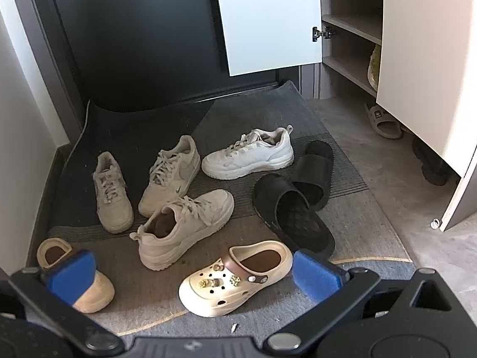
Prompt: The shoe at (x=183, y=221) stays where it is. Does the white sneaker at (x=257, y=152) need to be moved left or right to reach it?
Response: left

Prompt: If the robot picked up the shoe, would it need to carry it left or right to reach the black slipper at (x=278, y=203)?
Response: right

Prompt: Is the white sneaker under 0.072 m wide? Answer yes or no.
Response: No.

